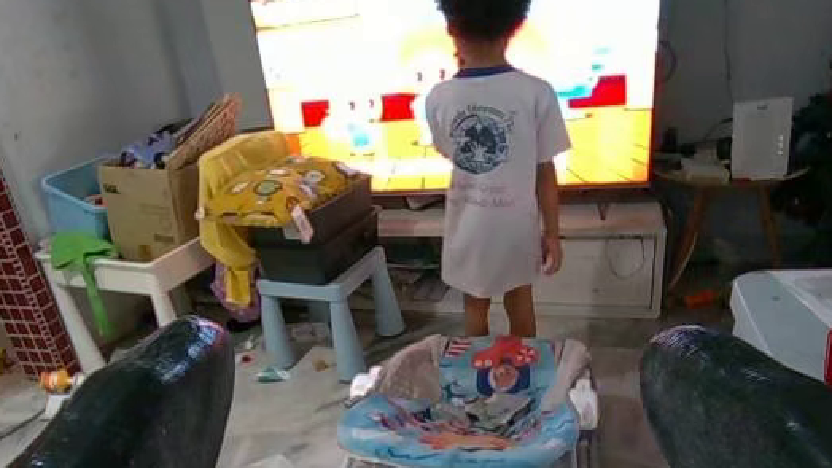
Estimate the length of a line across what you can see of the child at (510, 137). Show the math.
Physical span ≈ 25.1 cm
Edge pixels: (435, 144), (565, 132)
Apparent span = √((565 - 435)² + (144 - 132)²) = 131 px
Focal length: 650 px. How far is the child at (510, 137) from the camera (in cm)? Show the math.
Depth = focal length · physical span / apparent span = 650 · 25.1 / 131 = 124.5 cm
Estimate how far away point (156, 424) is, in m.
0.07
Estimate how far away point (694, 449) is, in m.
0.09
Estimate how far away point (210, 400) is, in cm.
9.1
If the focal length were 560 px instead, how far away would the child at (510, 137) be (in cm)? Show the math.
Depth = focal length · physical span / apparent span = 560 · 25.1 / 131 = 107.3 cm
